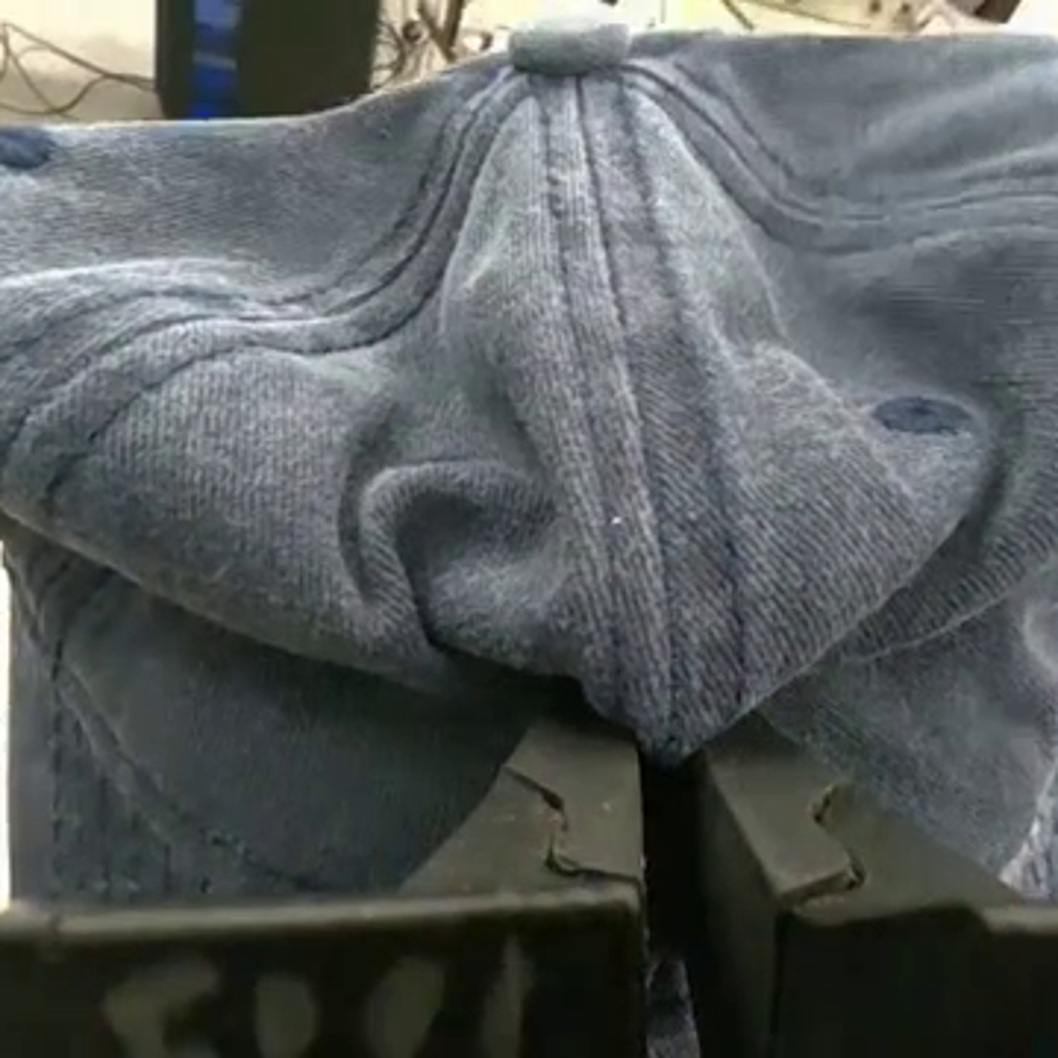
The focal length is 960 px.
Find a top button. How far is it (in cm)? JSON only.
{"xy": [565, 48], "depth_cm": 12.5}
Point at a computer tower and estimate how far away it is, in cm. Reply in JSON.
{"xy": [257, 57], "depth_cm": 231.5}
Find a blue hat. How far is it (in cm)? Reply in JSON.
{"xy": [642, 377], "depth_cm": 9.8}
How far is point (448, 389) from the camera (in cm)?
11.0
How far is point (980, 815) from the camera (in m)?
0.11
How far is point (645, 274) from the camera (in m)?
0.10
